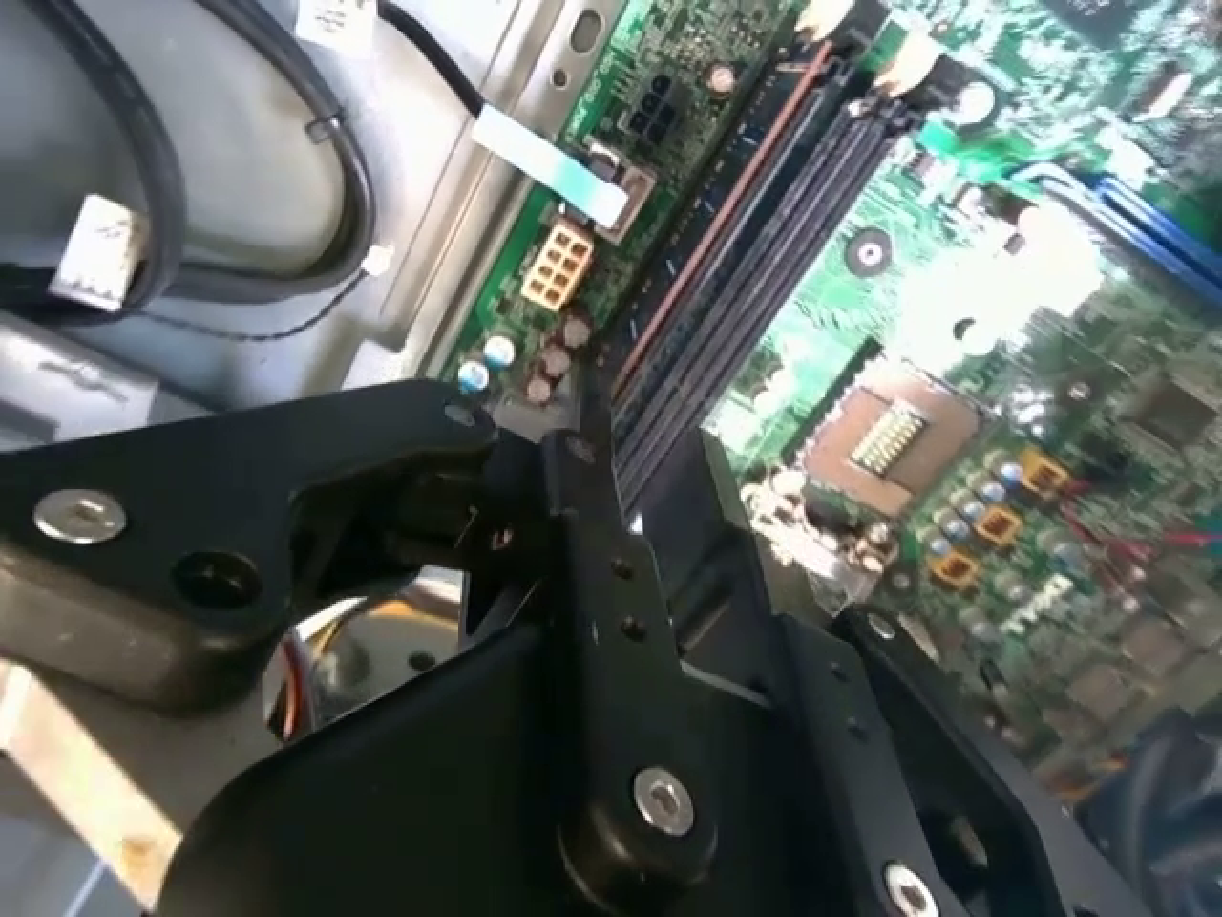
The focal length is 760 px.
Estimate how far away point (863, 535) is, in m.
0.227
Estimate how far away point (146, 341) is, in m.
0.207
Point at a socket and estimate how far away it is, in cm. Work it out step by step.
Location: (890, 430)
Endpoints: (848, 494), (933, 383)
Size in pixels = sqrt((933 - 848)^2 + (494 - 383)^2) = 140 px
Real size ≈ 3.9 cm
Distance = focal length * real size / size in pixels = 760 * 3.9 / 140 = 21.2 cm
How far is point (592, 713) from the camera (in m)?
0.068
